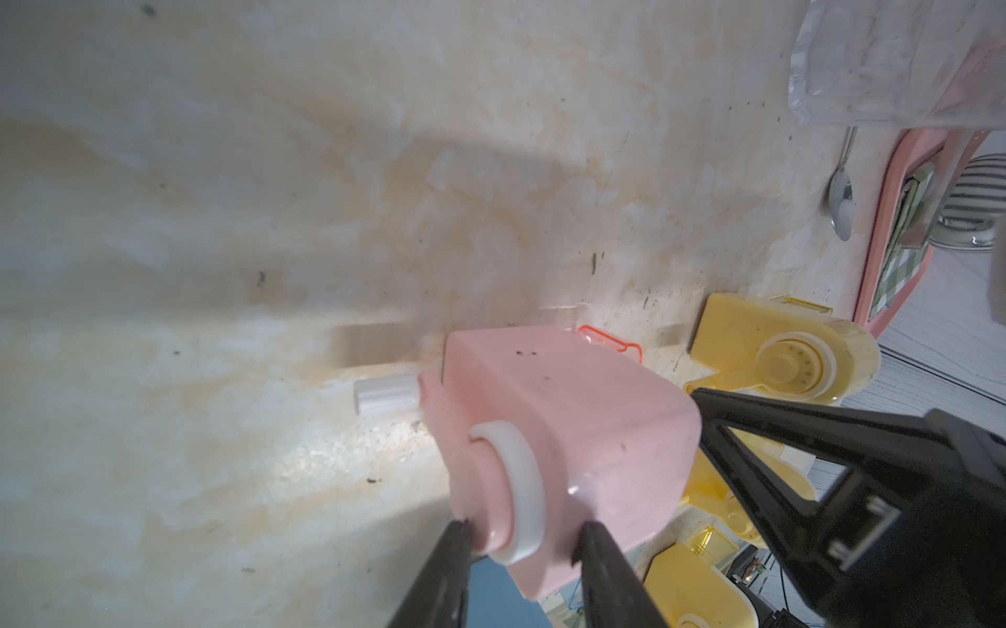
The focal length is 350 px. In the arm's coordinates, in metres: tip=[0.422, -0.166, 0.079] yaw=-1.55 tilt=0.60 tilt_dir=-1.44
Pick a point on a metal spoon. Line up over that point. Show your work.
Metal spoon: at (840, 188)
Spot straight below the gripper: (510, 523)
Gap right in the picture ~ 0.353 m
Gap up in the picture ~ 0.065 m
Picture right, in the arm's axes = (cos(yaw), sin(yaw)) = (cos(-1.55), sin(-1.55)) = (0.021, -1.000)
Picture up, in the arm's axes = (-sin(yaw), cos(yaw)) = (1.000, 0.021)
Move = gap right * picture right + gap up * picture up = 0.353 * (0.021, -1.000) + 0.065 * (1.000, 0.021) = (0.072, -0.352) m
Goal = tip + move = (0.422, -0.166) + (0.072, -0.352) = (0.494, -0.518) m
Length of the move = sqrt(0.072**2 + (-0.352)**2) = 0.359 m
Lined up already (within 0.02 m)? 0.359 >= 0.02, so no
